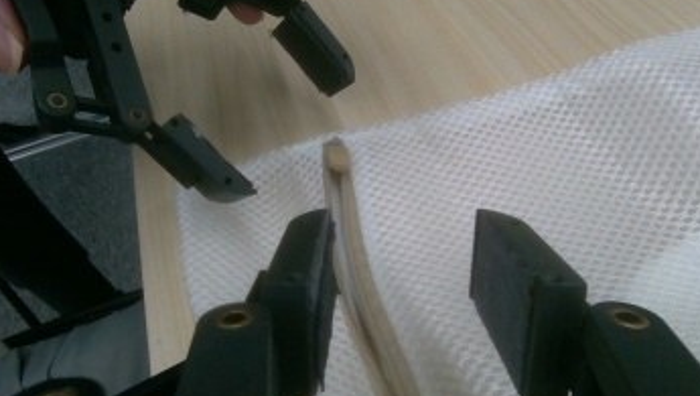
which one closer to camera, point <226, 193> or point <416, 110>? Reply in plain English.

That would be point <226, 193>.

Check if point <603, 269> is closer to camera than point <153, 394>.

no

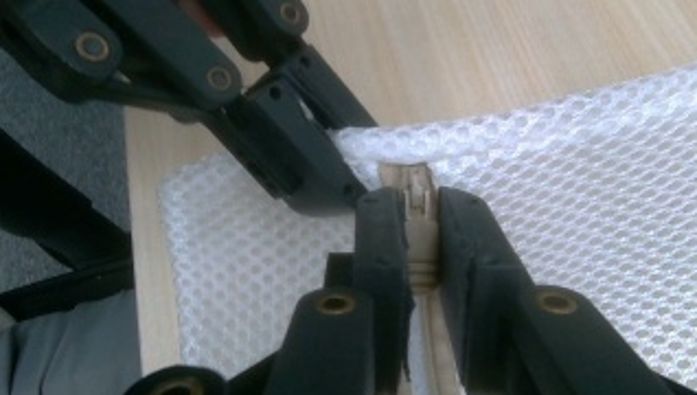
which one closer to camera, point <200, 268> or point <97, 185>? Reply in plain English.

That would be point <200, 268>.

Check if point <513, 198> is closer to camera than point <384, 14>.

yes

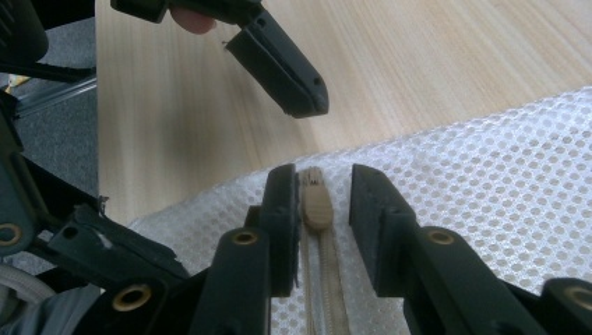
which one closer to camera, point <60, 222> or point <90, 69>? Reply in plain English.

That would be point <60, 222>.

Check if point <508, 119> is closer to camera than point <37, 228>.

no

